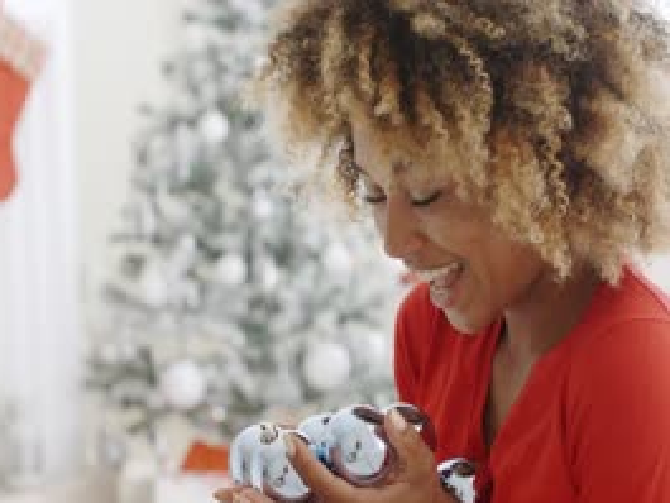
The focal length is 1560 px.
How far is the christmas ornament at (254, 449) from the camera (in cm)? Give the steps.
Endpoints: (264, 422), (239, 484)
Physical span ≈ 6.0 cm
Apparent span = √((264 − 239)² + (484 − 422)²) = 67 px
Depth = focal length × physical span ÷ apparent span = 1560 × 6.0 ÷ 67 = 139.7 cm
